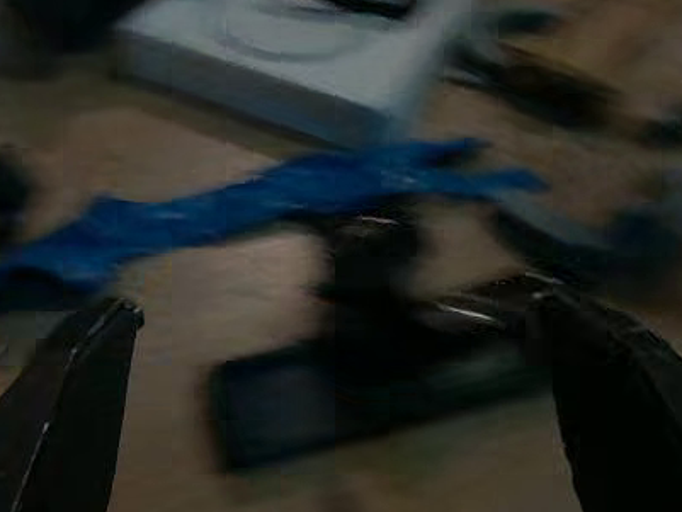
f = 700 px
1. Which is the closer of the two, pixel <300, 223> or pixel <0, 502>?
pixel <0, 502>
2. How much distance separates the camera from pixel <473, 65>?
27.6 cm
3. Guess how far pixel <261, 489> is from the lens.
14.3 cm
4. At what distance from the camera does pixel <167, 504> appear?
13.8 cm
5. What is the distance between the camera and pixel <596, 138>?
25.3 cm
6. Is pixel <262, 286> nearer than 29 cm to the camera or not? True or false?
true
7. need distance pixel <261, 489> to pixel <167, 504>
1.9 cm
